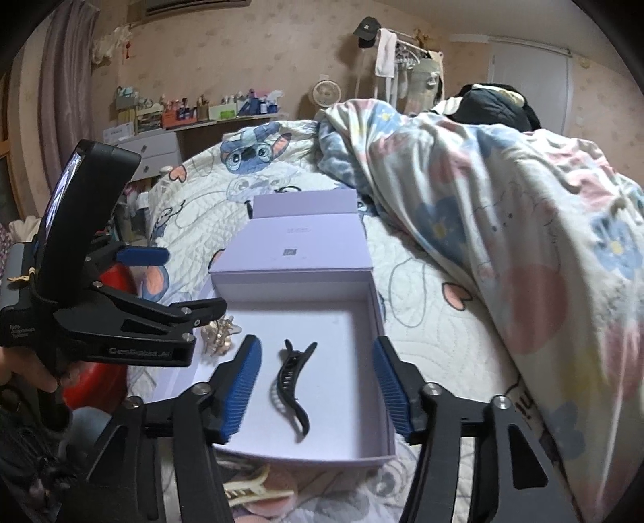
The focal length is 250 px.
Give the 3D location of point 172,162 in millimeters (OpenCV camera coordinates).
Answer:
(-861, -664, 1177)

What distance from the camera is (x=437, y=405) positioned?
6.5 cm

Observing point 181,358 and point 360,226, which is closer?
point 181,358

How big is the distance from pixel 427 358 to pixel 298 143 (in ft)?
2.507

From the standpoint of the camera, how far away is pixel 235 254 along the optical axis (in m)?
0.357

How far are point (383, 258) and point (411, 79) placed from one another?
1.786 m

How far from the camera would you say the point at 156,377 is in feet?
0.776

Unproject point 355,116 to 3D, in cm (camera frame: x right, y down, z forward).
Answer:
(12.2, -50.7, 67.4)

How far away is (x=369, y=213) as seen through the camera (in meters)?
0.541

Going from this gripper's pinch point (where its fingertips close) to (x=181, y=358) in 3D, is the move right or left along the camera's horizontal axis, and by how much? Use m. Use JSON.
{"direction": "left", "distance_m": 0.077}

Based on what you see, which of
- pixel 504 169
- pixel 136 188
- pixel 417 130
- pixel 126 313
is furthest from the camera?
pixel 136 188

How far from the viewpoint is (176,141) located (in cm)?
111.1

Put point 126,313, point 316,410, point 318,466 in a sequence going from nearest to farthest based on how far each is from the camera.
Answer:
1. point 126,313
2. point 318,466
3. point 316,410

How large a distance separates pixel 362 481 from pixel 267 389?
0.463 feet

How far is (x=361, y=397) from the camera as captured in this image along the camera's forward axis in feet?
0.764

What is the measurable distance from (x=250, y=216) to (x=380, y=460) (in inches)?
19.49

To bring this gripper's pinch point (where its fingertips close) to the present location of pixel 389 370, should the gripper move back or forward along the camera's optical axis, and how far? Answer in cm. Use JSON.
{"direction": "back", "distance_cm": 3.7}

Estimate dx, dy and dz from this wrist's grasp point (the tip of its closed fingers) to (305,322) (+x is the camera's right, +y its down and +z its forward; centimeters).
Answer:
(-1.7, 2.5, 18.7)

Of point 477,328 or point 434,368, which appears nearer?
point 434,368

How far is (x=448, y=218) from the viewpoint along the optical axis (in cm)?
37.4

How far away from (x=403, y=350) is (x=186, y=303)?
238 mm

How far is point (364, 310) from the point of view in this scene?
1.060ft

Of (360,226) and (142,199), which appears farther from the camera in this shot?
(142,199)

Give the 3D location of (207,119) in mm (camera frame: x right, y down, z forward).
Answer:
(-746, -1051, 1315)

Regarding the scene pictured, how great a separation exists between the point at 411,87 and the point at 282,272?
6.169 ft

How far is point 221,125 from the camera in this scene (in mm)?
1348

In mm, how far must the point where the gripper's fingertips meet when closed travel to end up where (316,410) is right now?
140
